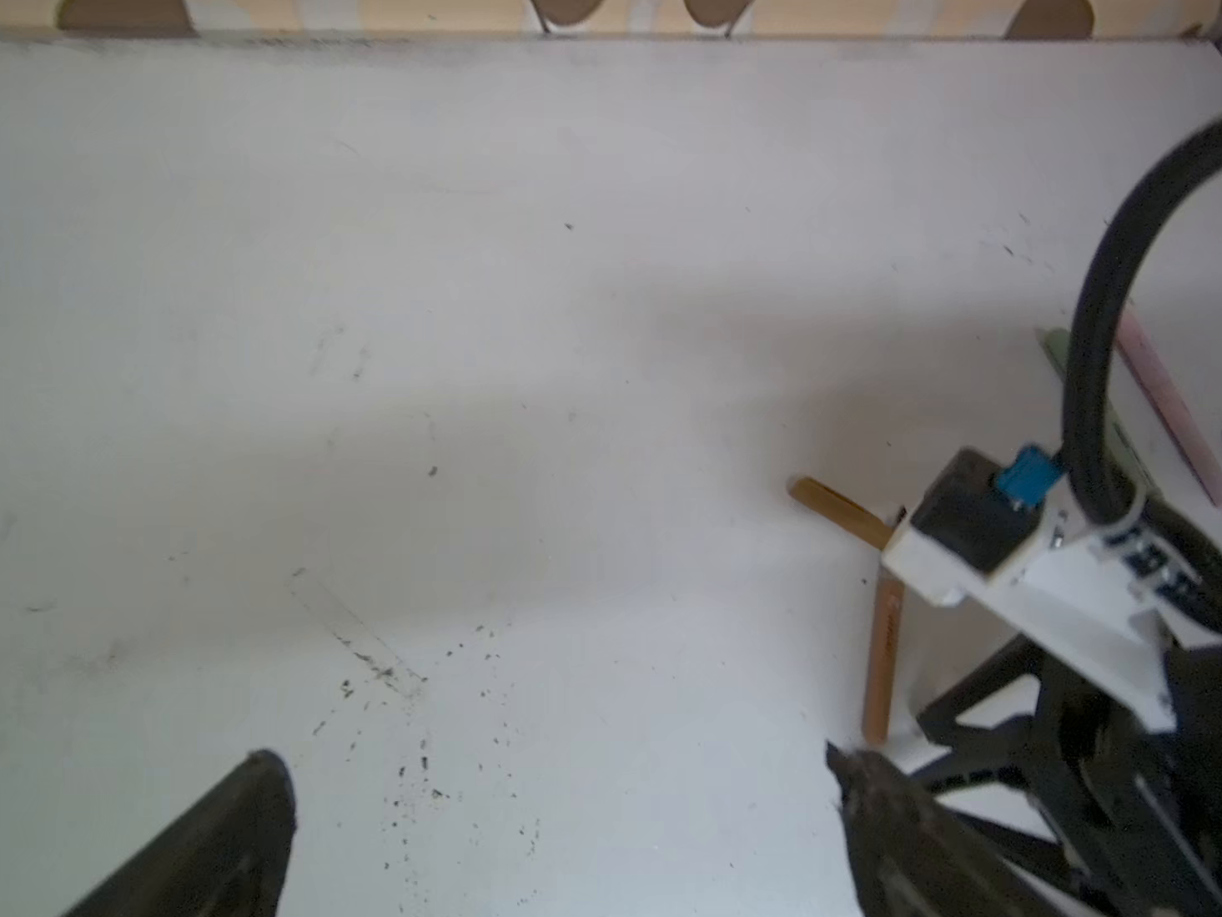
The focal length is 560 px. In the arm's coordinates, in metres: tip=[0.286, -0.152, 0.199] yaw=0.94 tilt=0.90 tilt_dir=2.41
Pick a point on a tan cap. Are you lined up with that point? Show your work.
Tan cap: pixel (831, 506)
Going straight down, the gripper lands at: (516, 756)
Error right in the picture ≈ 0.173 m
Error up in the picture ≈ 0.116 m
Picture right, in the arm's axes = (cos(yaw), sin(yaw)) = (cos(0.94), sin(0.94)) = (0.590, 0.808)
Picture up, in the arm's axes = (-sin(yaw), cos(yaw)) = (-0.808, 0.590)
Move = error right × picture right + error up × picture up = 0.173 × (0.590, 0.808) + 0.116 × (-0.808, 0.590) = (0.008, 0.208) m
Goal = tip + move = (0.286, -0.152) + (0.008, 0.208) = (0.294, 0.056) m
Distance to move = √(0.008² + 0.208²) = 0.208 m
Lined up (within 0.02 m)? 0.208 ≥ 0.02, so no
